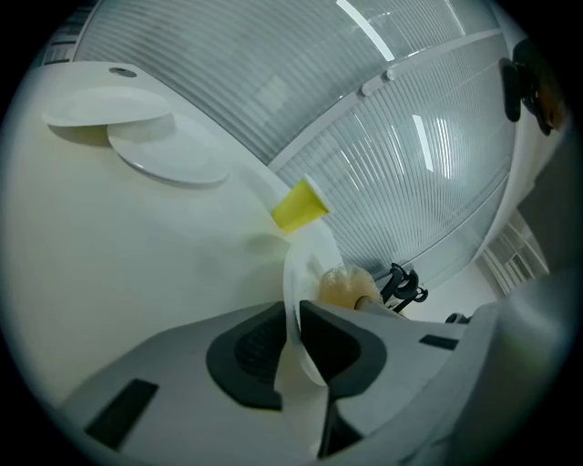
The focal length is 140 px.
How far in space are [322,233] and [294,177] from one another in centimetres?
19.6

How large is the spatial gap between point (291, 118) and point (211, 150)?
0.251 meters

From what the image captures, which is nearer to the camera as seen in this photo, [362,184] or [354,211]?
[362,184]

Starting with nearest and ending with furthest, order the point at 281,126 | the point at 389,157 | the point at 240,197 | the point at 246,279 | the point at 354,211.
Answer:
the point at 246,279 < the point at 240,197 < the point at 281,126 < the point at 389,157 < the point at 354,211

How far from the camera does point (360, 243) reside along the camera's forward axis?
64.8 cm

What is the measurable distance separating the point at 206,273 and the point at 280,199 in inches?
8.04

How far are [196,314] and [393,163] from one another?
58.9 cm

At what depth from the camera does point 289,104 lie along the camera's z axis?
27.1 centimetres

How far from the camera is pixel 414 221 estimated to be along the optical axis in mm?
564

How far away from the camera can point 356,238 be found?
0.619 metres

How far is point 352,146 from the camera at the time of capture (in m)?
0.349

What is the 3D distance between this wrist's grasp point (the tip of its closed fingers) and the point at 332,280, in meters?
0.065

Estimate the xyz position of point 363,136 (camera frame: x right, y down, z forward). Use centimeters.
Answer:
(20.9, -27.4, 32.7)

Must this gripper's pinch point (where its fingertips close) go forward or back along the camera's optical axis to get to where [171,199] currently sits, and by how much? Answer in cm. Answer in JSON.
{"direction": "back", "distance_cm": 1.9}

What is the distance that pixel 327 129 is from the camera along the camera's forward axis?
1.037ft

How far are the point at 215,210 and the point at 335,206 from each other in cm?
44.7

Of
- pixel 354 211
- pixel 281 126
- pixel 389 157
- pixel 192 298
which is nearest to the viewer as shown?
pixel 192 298

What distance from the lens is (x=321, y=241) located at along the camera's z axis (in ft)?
1.049

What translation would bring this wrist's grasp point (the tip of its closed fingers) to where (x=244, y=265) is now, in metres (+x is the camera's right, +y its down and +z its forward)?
(-0.052, -0.021, 0.012)

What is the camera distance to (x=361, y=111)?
0.911ft

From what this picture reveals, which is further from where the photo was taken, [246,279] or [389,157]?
[389,157]

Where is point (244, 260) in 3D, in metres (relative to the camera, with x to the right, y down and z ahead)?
(-0.044, 0.029, 0.124)

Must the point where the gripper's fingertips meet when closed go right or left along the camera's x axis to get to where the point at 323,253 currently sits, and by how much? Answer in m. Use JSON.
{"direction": "right", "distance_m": 0.062}

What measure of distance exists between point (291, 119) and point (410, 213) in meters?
0.641

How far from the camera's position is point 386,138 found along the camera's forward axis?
325 millimetres

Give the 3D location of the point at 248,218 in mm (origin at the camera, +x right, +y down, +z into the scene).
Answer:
(-52, -14, 160)
